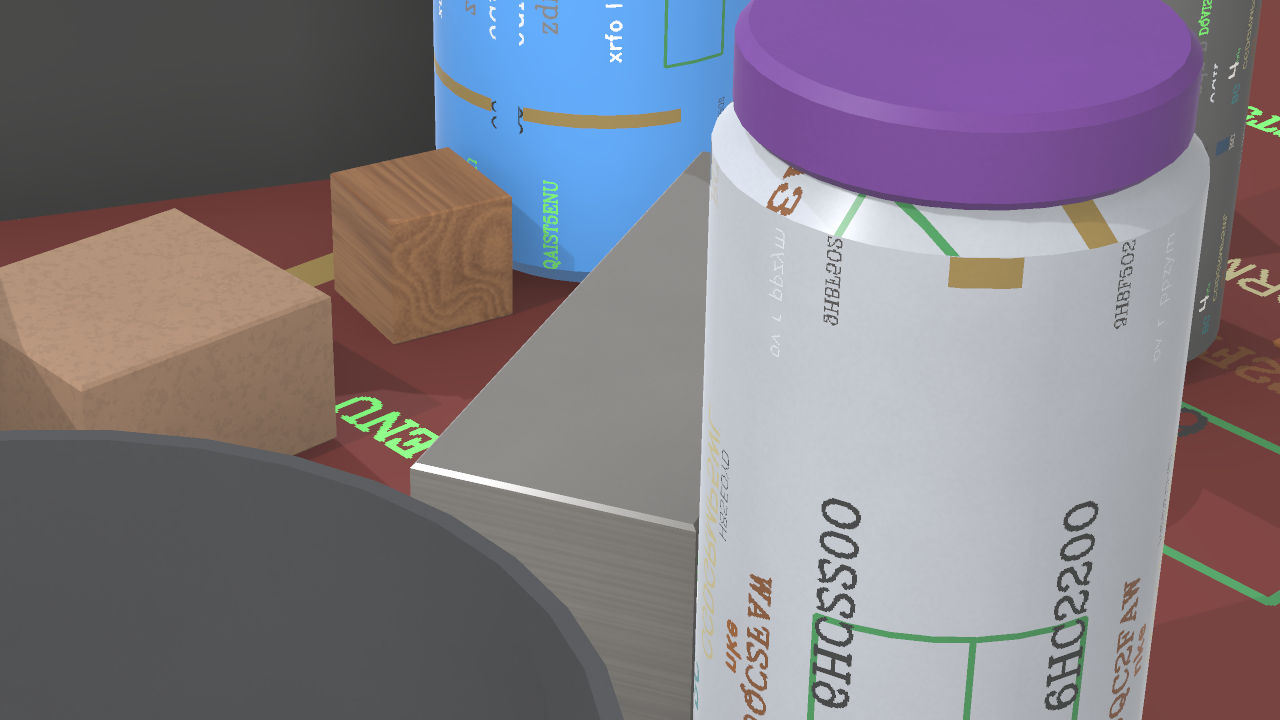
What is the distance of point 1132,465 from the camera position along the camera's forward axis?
1.401 feet

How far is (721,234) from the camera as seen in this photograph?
426 mm

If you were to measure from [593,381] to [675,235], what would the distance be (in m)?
0.065

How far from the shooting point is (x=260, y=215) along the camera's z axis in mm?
712

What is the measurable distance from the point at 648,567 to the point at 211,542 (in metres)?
0.090

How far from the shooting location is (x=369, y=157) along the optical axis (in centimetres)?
73.3

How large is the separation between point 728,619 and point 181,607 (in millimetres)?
87

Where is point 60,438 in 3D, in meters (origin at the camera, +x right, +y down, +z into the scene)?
(-0.088, 0.012, 0.425)

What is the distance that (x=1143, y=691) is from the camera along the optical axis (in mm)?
466

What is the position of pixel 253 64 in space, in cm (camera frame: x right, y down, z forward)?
(-9.8, -7.5, 71.0)

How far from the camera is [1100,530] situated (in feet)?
1.404

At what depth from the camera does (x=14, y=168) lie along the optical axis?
0.701 metres

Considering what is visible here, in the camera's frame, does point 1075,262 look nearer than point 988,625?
Yes

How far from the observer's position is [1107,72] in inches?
16.01

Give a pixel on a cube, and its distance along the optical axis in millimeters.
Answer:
(422, 244), 644 millimeters

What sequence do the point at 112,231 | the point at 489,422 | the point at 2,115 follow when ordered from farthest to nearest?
the point at 2,115
the point at 112,231
the point at 489,422

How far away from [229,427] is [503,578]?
20.6 cm

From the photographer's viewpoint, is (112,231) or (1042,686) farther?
(112,231)
